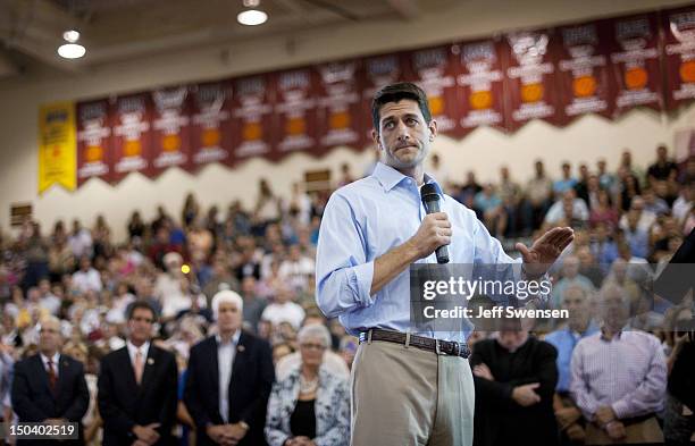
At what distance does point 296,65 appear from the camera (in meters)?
14.8

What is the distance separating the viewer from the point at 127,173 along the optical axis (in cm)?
1589

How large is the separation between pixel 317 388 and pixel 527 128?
8.85 metres

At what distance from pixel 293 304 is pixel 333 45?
6753mm

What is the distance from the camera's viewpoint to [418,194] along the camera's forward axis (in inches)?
101

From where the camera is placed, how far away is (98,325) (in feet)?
31.9

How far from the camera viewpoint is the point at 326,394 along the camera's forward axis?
5.01 metres

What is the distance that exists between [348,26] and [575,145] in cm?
444

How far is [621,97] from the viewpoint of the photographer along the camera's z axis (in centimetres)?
1241

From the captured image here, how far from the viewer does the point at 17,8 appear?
1344cm

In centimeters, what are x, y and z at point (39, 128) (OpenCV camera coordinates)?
(-600, -183, 1634)

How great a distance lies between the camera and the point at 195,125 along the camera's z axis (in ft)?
50.4

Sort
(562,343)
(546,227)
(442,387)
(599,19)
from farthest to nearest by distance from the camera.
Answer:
(599,19)
(546,227)
(562,343)
(442,387)

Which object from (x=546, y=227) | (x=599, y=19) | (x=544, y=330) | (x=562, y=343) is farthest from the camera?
(x=599, y=19)

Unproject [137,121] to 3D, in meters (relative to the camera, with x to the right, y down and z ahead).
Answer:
(-3.94, -1.90, 15.80)

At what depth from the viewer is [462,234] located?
8.38 feet

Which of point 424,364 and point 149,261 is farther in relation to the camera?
point 149,261

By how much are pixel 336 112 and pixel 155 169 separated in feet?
12.4

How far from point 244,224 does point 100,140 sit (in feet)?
14.4

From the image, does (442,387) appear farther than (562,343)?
No

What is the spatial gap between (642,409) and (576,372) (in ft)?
1.40

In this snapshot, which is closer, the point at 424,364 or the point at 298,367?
the point at 424,364

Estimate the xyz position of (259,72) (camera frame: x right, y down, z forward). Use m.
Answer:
(-1.58, -2.71, 15.05)
